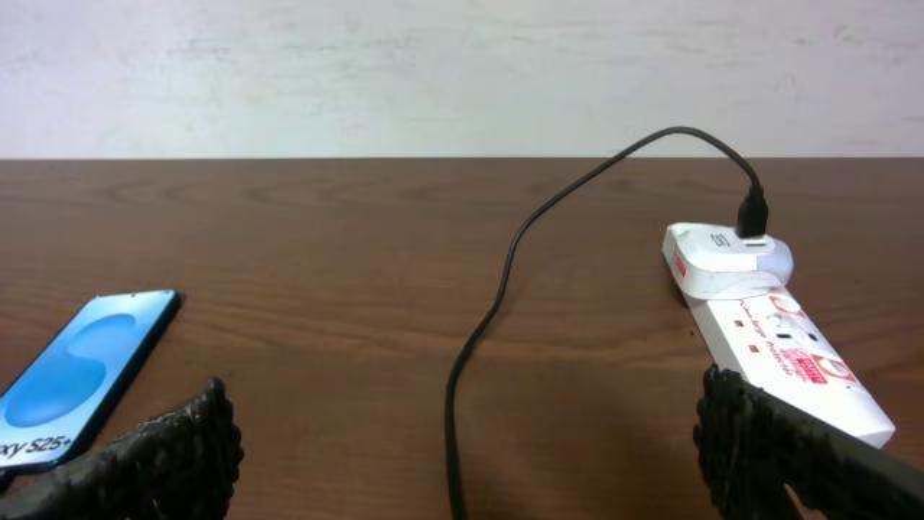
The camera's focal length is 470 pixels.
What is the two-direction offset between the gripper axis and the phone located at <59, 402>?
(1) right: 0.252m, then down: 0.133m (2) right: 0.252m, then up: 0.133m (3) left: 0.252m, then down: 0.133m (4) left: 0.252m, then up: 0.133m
(3)
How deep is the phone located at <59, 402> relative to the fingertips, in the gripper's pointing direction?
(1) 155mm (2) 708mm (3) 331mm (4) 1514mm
(1)
